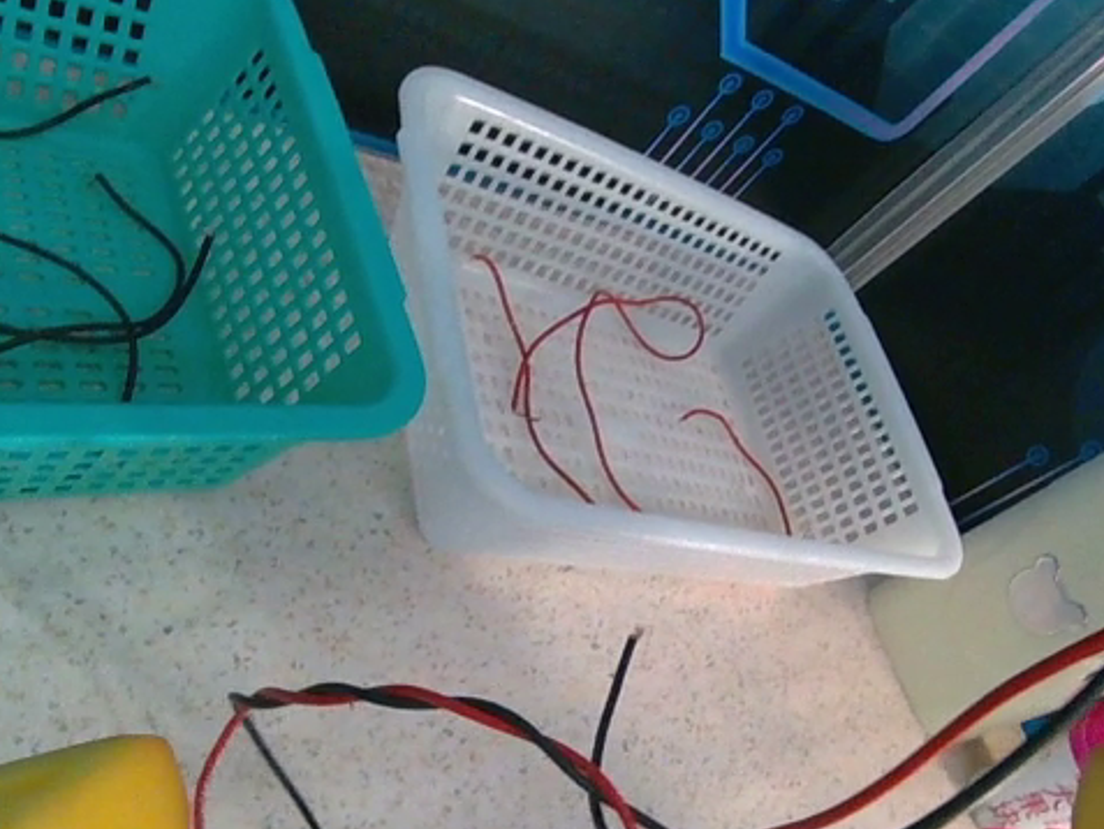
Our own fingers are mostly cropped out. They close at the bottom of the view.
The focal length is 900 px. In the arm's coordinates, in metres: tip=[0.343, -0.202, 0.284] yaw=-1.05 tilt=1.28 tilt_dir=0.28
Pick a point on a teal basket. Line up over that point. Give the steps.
Teal basket: at (15, 10)
Going straight down, the gripper lands: below the picture
Offset right in the picture: about -0.167 m
Offset up in the picture: about 0.350 m
Picture right, in the arm's axes = (cos(yaw), sin(yaw)) = (cos(-1.05), sin(-1.05)) = (0.498, -0.867)
Picture up, in the arm's axes = (-sin(yaw), cos(yaw)) = (0.867, 0.498)
Move = offset right * picture right + offset up * picture up = -0.167 * (0.498, -0.867) + 0.350 * (0.867, 0.498) = (0.220, 0.319) m
Goal = tip + move = (0.343, -0.202) + (0.220, 0.319) = (0.563, 0.117) m
Distance to move = sqrt(0.220^2 + 0.319^2) = 0.388 m
Lined up before the move (within 0.02 m)? 0.388 >= 0.02, so no
